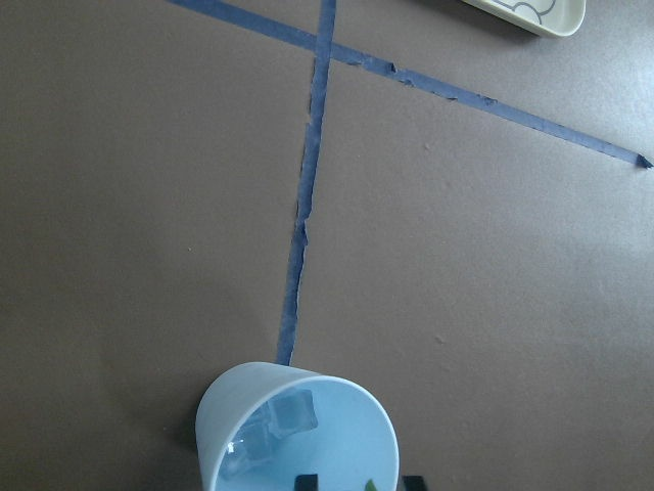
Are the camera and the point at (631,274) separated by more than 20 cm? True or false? true
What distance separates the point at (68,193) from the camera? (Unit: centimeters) 21.6 cm
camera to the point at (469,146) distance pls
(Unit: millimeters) 323 mm
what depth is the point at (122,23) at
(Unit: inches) 8.9 in
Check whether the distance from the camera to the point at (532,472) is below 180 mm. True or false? false
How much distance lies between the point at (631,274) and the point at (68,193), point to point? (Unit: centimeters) 41.9 cm
